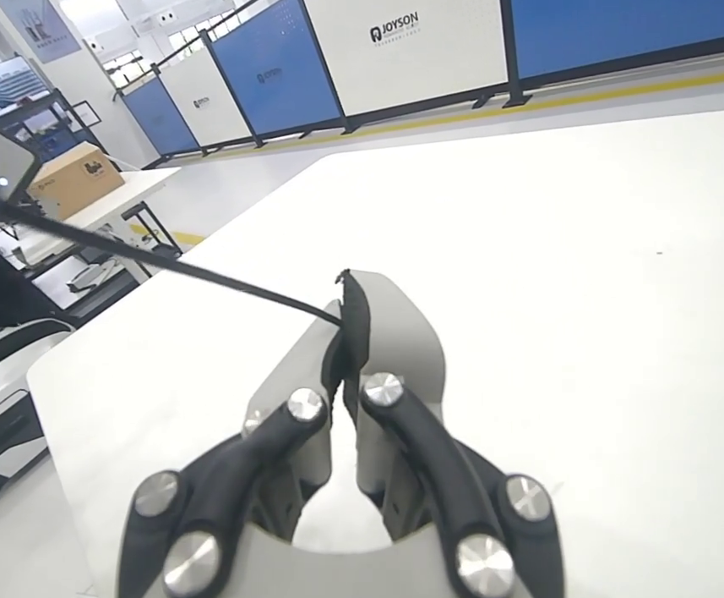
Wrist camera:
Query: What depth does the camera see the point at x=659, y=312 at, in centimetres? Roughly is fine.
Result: roughly 23cm
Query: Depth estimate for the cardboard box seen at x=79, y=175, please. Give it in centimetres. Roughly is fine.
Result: roughly 139cm
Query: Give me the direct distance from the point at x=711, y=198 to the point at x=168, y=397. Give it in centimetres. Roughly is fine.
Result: roughly 45cm
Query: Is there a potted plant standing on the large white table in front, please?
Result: No, there is no potted plant on the large white table.
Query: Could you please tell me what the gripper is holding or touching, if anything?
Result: The gripper is pinching the end of a thin, dark, cord-like strip between its fingers.
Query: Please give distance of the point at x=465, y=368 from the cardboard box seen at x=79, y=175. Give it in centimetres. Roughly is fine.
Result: roughly 168cm
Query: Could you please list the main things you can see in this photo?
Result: There is a gripper, a thin dark strip, white tables, a cardboard box, shelving, and blue and white partition panels.
